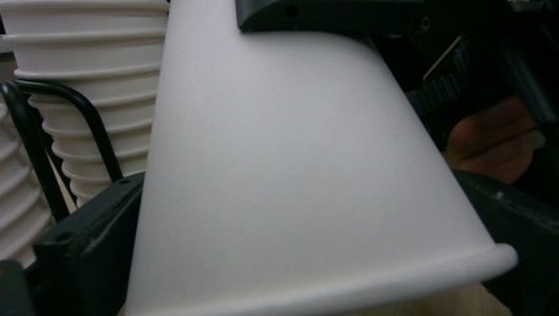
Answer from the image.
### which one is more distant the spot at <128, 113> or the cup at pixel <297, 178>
the spot at <128, 113>

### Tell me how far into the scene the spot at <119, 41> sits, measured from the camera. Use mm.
142 mm

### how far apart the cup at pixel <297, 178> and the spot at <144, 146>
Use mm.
143 mm

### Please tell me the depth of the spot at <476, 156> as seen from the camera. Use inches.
4.5 in

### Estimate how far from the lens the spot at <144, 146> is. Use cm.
16.7 cm

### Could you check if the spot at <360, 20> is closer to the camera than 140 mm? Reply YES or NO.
YES

